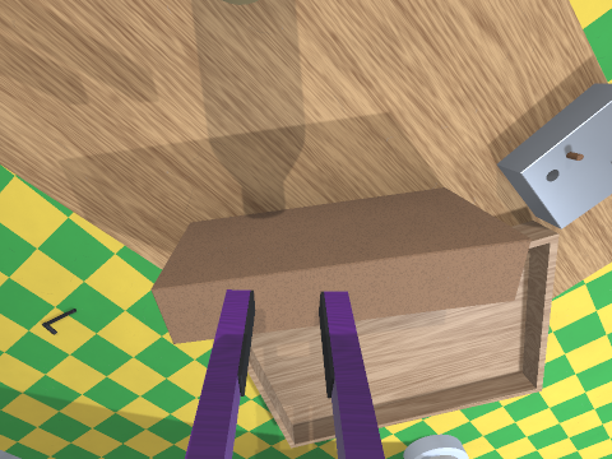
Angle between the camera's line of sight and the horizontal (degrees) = 63
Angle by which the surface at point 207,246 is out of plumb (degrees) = 0
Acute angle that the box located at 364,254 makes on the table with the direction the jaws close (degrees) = 8
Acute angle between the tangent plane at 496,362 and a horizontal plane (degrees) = 0
